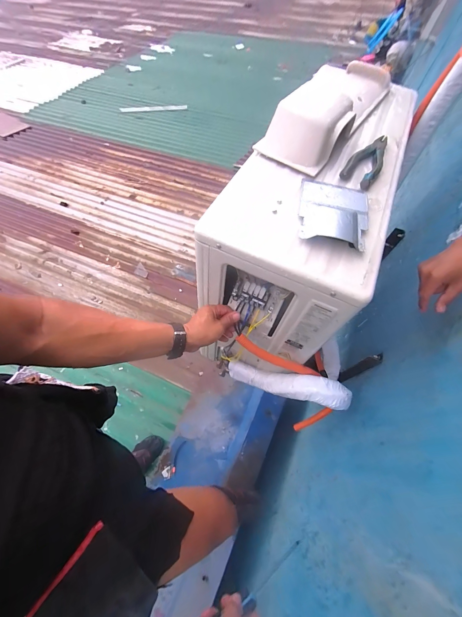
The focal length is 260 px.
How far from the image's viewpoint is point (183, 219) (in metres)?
2.157

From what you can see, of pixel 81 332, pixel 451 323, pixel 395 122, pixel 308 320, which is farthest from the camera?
pixel 395 122

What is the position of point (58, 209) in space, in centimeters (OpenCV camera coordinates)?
(-150.1, -85.7, 223.3)

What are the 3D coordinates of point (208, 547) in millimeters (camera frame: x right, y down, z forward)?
(-48, 499, 537)

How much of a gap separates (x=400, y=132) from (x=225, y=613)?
3.250 ft

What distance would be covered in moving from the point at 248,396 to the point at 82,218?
2011 mm

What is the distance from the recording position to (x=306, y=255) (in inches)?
15.65

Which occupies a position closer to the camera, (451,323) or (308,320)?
(308,320)

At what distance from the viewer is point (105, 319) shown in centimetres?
40.1

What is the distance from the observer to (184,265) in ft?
6.192

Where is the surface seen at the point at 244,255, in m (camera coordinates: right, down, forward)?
(0.021, -0.082, 0.402)

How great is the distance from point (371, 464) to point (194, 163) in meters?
2.686

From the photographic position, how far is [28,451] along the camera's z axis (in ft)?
0.952

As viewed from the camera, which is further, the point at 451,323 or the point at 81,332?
the point at 451,323

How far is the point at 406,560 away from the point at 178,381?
1187mm

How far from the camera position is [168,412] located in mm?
1364

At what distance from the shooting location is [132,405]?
136.1cm

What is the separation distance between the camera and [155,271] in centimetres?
186.0

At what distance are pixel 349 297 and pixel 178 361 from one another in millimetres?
1233

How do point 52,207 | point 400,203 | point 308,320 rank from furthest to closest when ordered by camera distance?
point 52,207 → point 400,203 → point 308,320

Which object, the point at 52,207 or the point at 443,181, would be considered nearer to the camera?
the point at 443,181

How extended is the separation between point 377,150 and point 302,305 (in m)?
0.381

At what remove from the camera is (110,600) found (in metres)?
0.369
